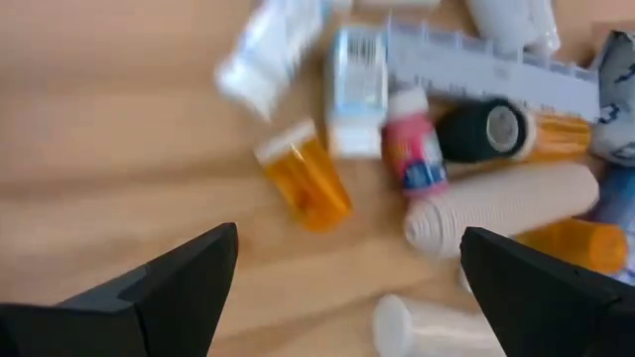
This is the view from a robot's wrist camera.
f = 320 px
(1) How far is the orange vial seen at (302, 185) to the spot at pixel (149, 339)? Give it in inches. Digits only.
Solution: 6.2
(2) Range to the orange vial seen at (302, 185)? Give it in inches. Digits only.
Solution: 8.5
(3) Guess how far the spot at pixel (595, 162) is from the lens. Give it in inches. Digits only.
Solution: 13.1
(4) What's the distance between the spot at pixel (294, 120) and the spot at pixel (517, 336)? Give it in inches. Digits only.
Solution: 7.8
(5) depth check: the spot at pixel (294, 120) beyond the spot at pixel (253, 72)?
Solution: Yes
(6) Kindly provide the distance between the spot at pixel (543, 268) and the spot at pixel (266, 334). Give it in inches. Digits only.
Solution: 8.4
